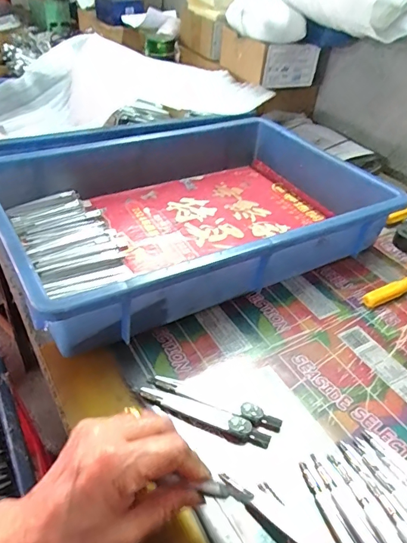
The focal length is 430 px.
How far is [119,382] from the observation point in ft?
1.201

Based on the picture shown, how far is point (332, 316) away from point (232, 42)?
0.574 m

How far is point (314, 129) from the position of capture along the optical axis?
2.533 ft

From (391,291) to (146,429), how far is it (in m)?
0.330

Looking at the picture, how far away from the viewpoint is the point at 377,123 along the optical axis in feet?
2.389

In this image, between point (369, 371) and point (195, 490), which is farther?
point (369, 371)

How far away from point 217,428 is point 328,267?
25.6 centimetres

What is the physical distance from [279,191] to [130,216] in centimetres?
23.1

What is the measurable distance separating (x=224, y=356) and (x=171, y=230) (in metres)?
0.207

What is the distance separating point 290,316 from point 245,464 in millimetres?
168

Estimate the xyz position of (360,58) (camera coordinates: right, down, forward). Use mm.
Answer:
(262, -355, 723)

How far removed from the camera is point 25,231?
50.6 centimetres

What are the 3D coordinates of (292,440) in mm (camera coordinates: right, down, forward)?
(70, 132, 337)

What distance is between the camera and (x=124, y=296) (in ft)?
1.115

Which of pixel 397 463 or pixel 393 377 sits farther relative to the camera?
pixel 393 377

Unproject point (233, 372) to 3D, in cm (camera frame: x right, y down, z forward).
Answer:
(2.7, 8.9, 38.1)

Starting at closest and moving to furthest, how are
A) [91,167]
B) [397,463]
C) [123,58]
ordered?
[397,463]
[91,167]
[123,58]

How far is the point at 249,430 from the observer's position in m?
0.333

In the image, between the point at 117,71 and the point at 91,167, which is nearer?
the point at 91,167

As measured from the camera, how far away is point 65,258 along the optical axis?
1.484 feet

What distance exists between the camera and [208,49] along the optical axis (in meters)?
0.859

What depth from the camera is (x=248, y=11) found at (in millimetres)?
708

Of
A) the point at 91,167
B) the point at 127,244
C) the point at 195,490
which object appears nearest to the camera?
the point at 195,490
